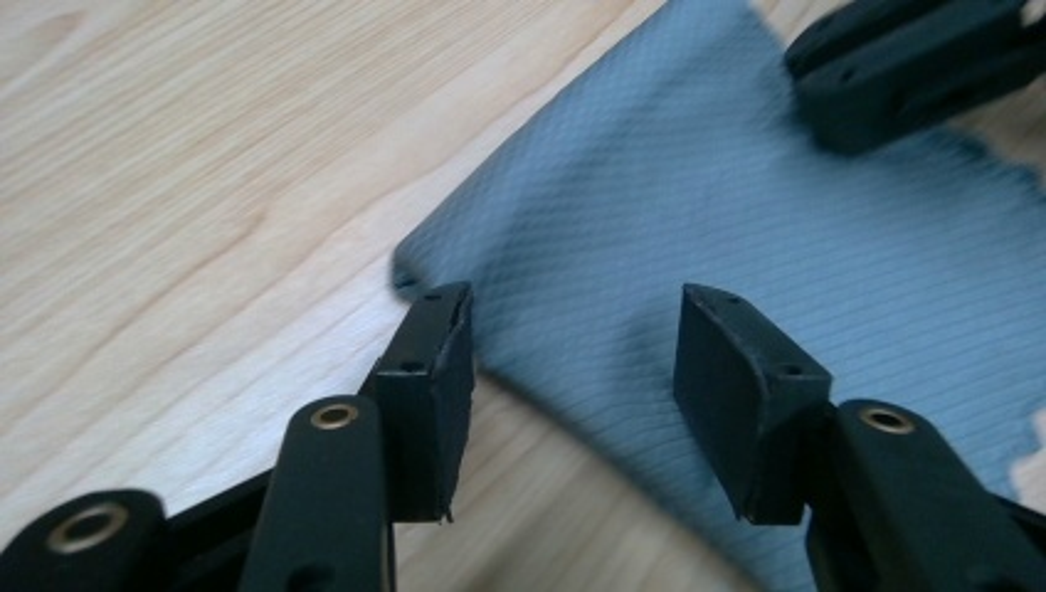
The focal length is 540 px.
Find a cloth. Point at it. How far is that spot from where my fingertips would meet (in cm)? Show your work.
Where the fingertips would meet: at (568, 332), depth ≈ 11.4 cm
Cloth: at (741, 210), depth ≈ 12.7 cm
Forward = object depth − fingertip depth = 12.7 − 11.4 = 1.3 cm
Right of the fingertips ≈ 4.2 cm
Down from the fingertips ≈ -2.8 cm
Distance = √(forward² + right² + down²) = √(1.3² + 4.2² + (-2.8)²) = 5.2 cm
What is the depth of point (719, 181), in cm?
12.9
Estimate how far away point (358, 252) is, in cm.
12.3
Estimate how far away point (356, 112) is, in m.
0.141
